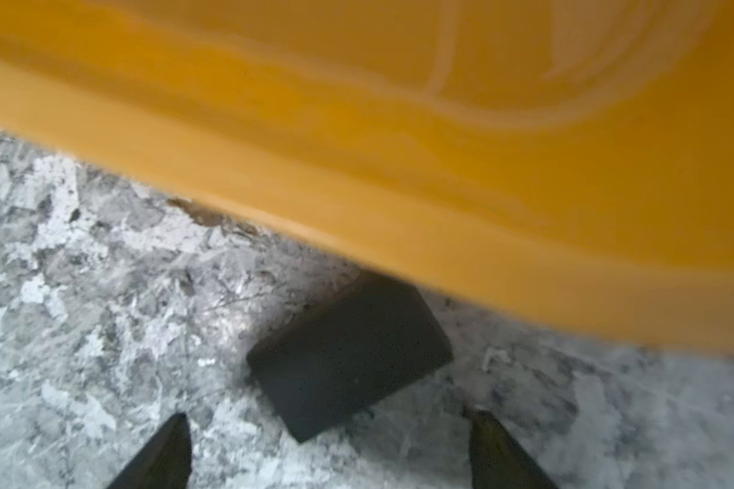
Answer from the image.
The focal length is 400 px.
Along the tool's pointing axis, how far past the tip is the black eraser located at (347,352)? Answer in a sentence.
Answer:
In the pointing direction, the distance still to close between the jaws and the black eraser located at (347,352) is 0.8 cm.
